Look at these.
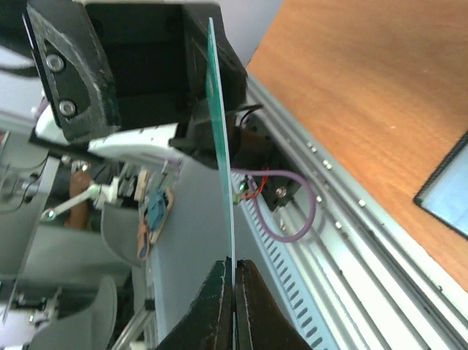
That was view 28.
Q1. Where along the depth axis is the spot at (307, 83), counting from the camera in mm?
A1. Roughly 426 mm from the viewpoint.

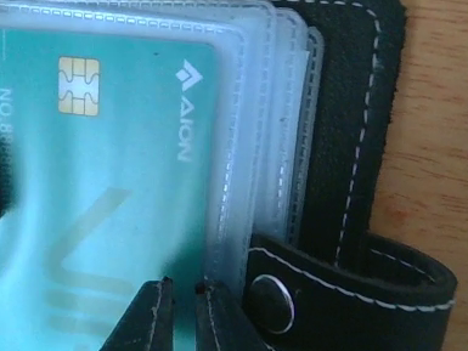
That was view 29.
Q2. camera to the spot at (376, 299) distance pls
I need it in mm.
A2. Maybe 72 mm.

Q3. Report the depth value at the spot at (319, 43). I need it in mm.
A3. About 77 mm from the camera.

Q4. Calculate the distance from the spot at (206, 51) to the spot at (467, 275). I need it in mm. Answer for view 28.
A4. The distance is about 244 mm.

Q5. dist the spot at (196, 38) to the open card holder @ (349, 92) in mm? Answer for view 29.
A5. Straight line: 27 mm.

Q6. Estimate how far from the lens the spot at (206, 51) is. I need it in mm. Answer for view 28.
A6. Around 147 mm.

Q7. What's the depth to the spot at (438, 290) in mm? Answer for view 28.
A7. About 227 mm.

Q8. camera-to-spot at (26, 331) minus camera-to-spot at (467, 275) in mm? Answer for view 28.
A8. That's about 2165 mm.

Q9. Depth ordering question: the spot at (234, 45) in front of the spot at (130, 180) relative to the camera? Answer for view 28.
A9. Yep

